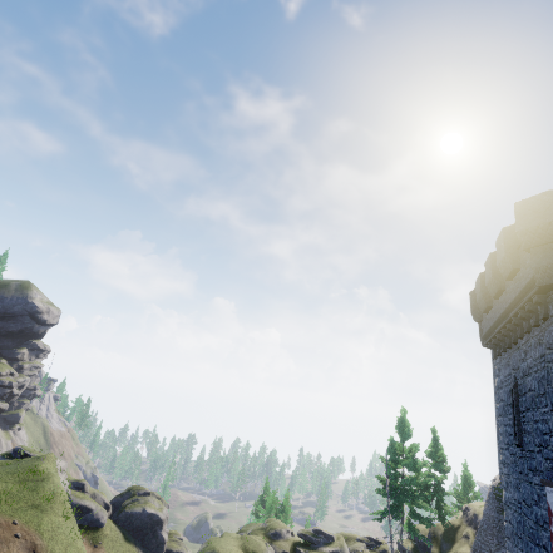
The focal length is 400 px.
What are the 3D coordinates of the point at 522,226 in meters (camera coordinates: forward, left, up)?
(13.38, -8.65, 1.85)

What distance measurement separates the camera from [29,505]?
20815mm

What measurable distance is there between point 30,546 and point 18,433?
75.8 m

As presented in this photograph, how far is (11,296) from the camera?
7625cm

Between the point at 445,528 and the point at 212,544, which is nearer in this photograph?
the point at 212,544

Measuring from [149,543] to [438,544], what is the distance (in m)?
27.3

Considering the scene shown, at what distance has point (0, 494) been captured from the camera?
20898mm

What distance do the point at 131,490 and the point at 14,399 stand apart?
49.0 m

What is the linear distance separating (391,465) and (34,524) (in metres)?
27.9

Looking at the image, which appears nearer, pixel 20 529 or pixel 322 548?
pixel 20 529

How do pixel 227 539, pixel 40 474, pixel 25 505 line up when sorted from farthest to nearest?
pixel 227 539, pixel 40 474, pixel 25 505

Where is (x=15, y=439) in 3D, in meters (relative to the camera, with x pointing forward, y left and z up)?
(79.84, 47.07, -28.78)

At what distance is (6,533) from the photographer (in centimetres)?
1858

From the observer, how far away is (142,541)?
137 ft

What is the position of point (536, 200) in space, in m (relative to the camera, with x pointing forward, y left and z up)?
(13.16, -9.06, 2.75)

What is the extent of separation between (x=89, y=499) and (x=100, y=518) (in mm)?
1893

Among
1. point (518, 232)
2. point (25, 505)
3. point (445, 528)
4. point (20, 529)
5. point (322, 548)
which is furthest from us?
point (445, 528)

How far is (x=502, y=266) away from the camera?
1595 cm

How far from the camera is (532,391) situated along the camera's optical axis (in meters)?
15.0

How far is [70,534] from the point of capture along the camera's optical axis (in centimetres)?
2078

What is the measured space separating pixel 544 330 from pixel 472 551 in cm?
3047

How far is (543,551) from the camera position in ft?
45.6
